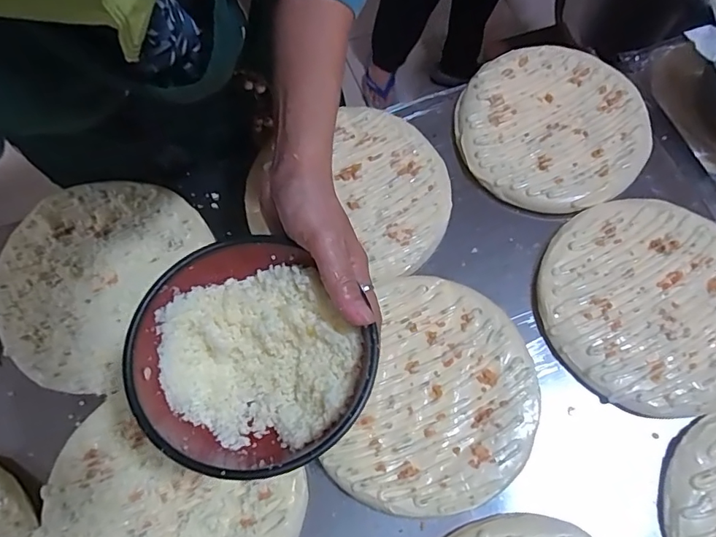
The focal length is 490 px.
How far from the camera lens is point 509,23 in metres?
1.770

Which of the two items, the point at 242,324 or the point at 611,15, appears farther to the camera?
the point at 611,15

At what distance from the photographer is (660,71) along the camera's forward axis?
2.073 ft

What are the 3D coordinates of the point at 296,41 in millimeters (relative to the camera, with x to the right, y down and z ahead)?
(-42, -159, 348)

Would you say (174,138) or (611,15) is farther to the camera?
(611,15)

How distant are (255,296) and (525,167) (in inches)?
12.43

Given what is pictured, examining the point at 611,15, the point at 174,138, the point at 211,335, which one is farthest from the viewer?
the point at 611,15

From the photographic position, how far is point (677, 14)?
0.777m

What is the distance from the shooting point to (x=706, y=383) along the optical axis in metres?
0.398

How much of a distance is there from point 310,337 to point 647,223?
1.158ft

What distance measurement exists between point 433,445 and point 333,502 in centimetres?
9.6

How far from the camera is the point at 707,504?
1.195 ft

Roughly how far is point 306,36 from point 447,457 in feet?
1.120

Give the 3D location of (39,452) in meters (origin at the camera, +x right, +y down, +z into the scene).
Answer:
(-0.269, 0.157, 0.425)

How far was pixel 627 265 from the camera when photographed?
17.63 inches

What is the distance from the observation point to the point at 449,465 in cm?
39.3

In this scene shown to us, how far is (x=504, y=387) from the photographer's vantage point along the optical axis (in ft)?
1.358

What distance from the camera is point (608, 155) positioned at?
0.490 meters

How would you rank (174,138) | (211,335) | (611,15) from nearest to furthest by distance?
(211,335) → (174,138) → (611,15)

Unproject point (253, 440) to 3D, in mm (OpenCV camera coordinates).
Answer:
(-68, 113, 321)

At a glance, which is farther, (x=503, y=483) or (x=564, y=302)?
(x=564, y=302)

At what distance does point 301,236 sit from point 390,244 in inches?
7.07

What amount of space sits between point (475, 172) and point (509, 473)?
0.294 meters
